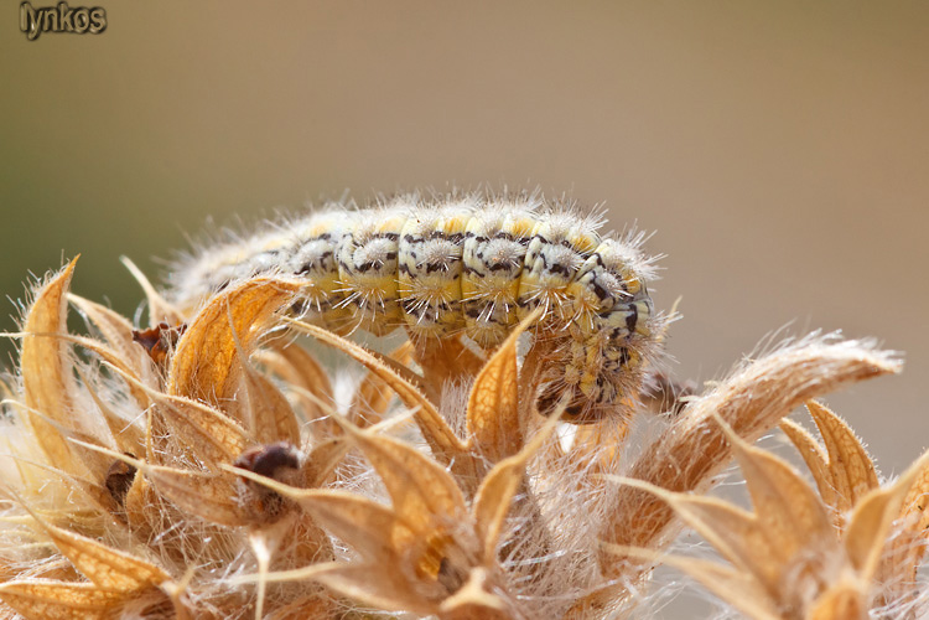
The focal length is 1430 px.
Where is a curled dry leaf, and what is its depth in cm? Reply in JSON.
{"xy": [742, 416], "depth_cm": 5.3}
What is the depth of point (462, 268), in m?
0.064
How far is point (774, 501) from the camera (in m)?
0.046
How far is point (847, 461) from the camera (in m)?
0.055
